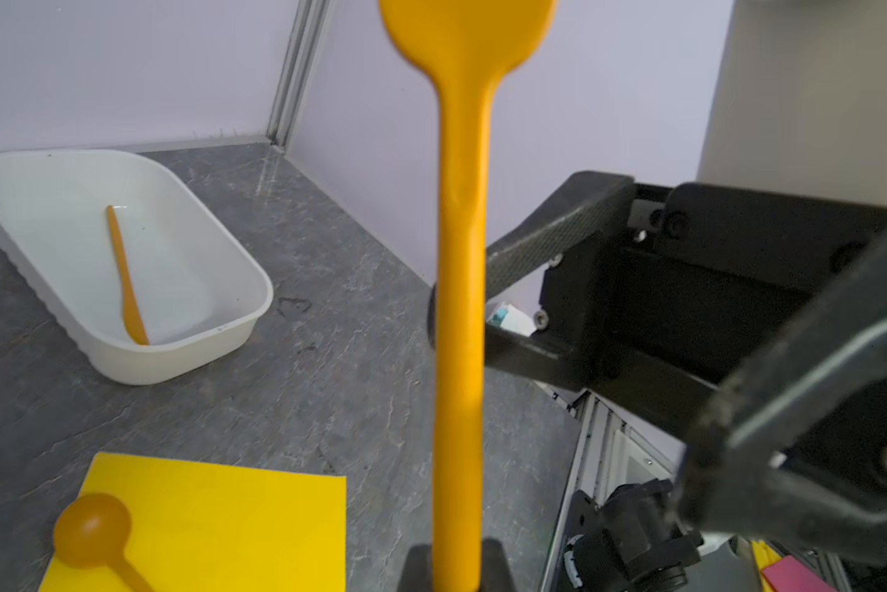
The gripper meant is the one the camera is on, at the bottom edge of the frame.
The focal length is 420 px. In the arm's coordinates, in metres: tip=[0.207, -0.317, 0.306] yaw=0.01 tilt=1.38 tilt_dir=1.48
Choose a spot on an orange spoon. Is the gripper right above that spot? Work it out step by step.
Orange spoon: pixel (92, 528)
Going straight down, the gripper lands at: (441, 573)
Offset right in the picture ≈ -0.123 m
Offset up in the picture ≈ 0.104 m
Picture right, in the arm's axes = (cos(yaw), sin(yaw)) = (cos(0.01), sin(0.01)) = (1.000, 0.010)
Picture up, in the arm's axes = (-sin(yaw), cos(yaw)) = (-0.010, 1.000)
Move = offset right · picture right + offset up · picture up = -0.123 · (1.000, 0.010) + 0.104 · (-0.010, 1.000) = (-0.124, 0.103) m
Goal = tip + move = (0.207, -0.317) + (-0.124, 0.103) = (0.083, -0.214) m
Length of the move = √((-0.124)² + 0.103²) = 0.161 m
Lined up (within 0.02 m)? 0.161 ≥ 0.02, so no
